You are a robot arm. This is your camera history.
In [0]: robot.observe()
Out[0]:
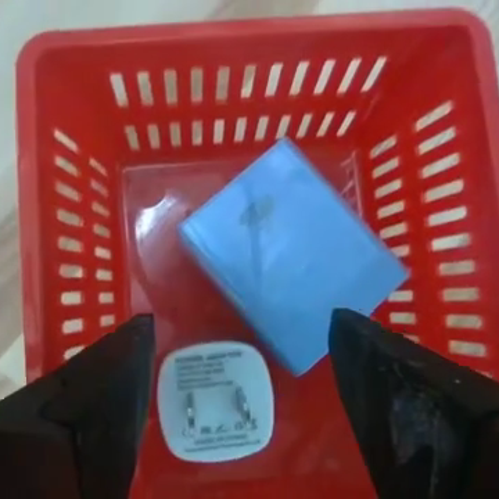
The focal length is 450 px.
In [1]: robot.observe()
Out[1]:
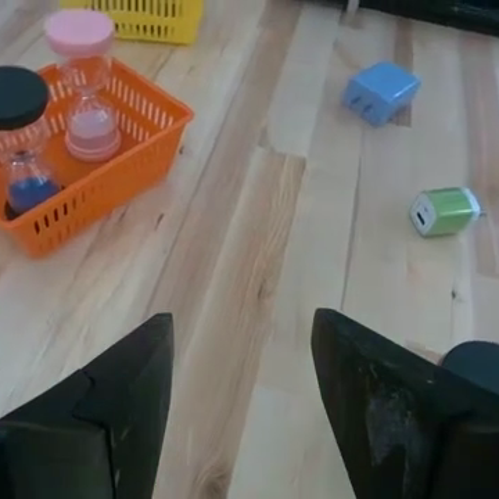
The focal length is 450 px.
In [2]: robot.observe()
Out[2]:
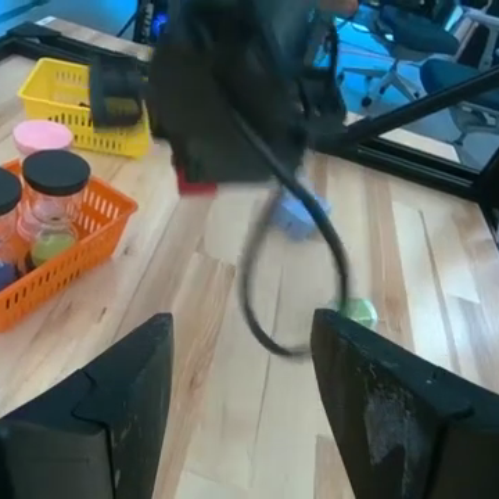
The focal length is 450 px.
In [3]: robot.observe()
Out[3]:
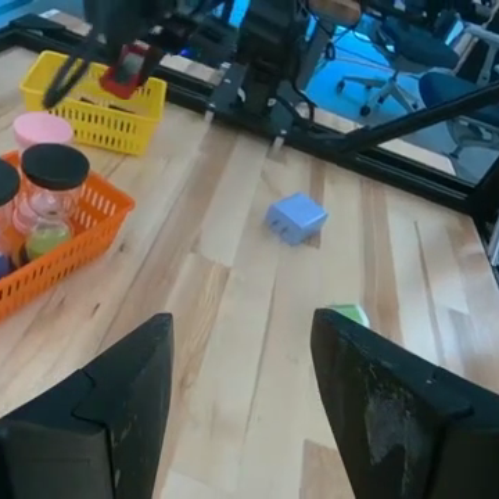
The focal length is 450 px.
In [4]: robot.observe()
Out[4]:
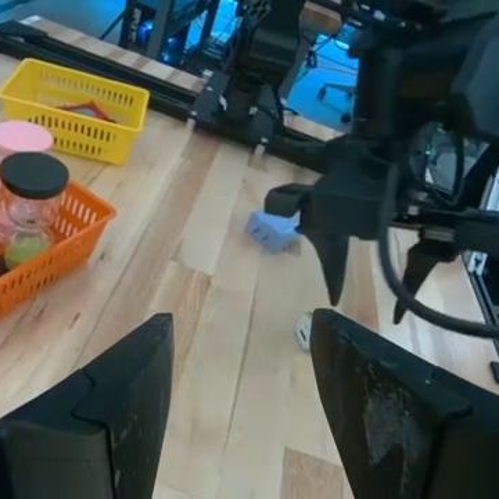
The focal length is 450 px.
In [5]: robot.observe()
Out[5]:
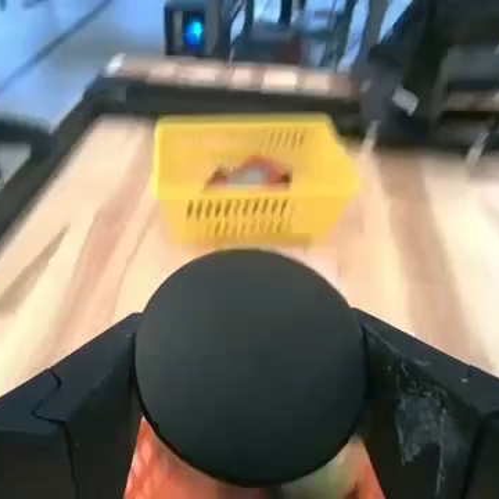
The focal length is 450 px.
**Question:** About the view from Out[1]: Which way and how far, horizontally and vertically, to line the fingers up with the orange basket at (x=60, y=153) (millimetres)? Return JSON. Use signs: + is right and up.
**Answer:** {"right_mm": -127, "up_mm": 9}

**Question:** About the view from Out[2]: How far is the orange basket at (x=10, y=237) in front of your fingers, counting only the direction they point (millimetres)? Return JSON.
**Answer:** {"answer_mm": 197}

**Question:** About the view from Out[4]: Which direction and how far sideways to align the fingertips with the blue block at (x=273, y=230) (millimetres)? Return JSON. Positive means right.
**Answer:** {"right_mm": 60}

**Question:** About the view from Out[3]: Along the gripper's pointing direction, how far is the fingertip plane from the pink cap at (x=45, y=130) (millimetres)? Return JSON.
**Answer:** {"answer_mm": 253}

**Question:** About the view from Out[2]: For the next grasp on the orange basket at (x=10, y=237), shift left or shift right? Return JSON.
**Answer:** {"answer": "left"}

